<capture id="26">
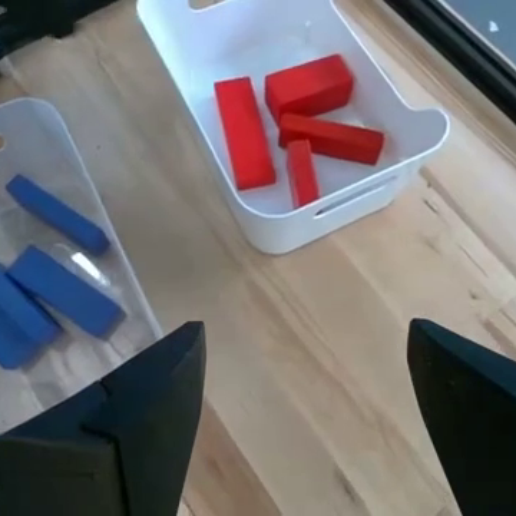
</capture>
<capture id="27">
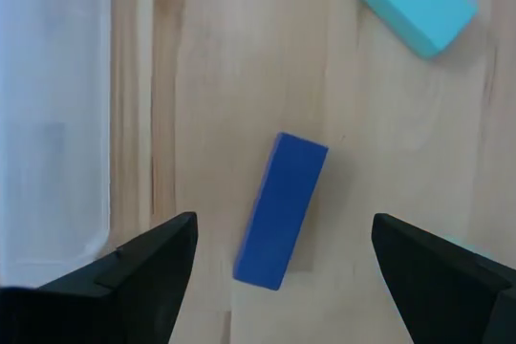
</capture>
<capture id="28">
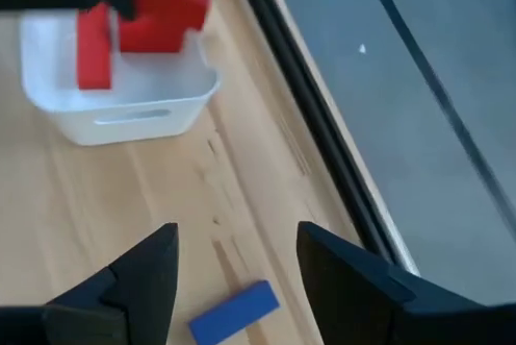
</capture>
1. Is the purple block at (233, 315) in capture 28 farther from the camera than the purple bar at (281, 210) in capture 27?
Yes
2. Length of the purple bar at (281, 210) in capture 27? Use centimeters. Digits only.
7.7
